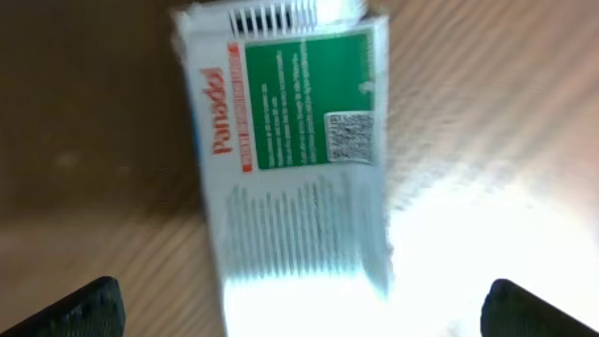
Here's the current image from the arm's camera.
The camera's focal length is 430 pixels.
Input: How far is point 65,197 from where the picture was taken?
Output: 12.7 centimetres
Input: Tell me the distance from the viewpoint to point 496,44.
Output: 12.6 centimetres
Input: what depth is point 279,23 at
Output: 10.4 centimetres
Input: What's nearer the camera in this picture, point 268,60 or point 574,180?
Output: point 268,60
Input: Depth of point 162,116 from the viewer?
Output: 12.3 centimetres
